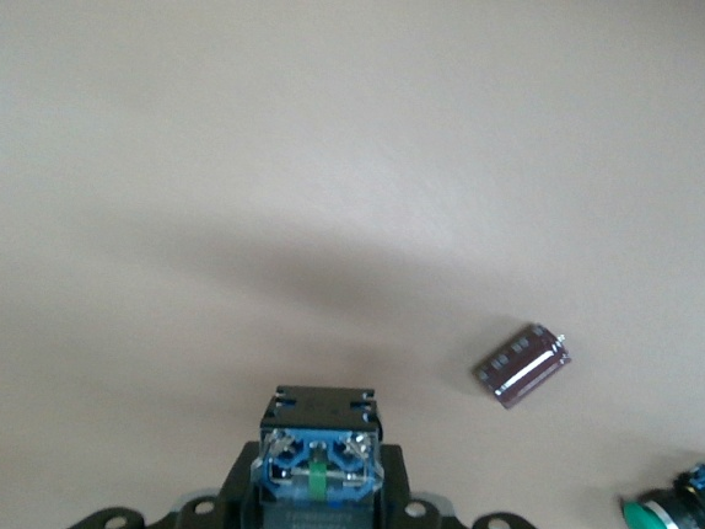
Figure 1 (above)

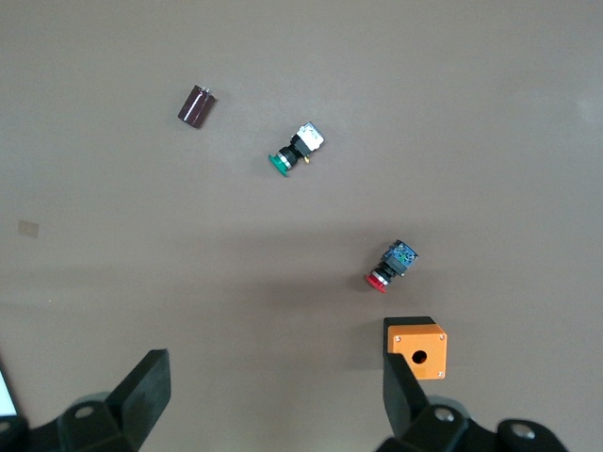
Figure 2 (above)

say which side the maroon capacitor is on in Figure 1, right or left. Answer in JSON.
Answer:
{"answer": "right"}
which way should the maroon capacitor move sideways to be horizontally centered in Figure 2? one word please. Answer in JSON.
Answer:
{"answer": "right"}
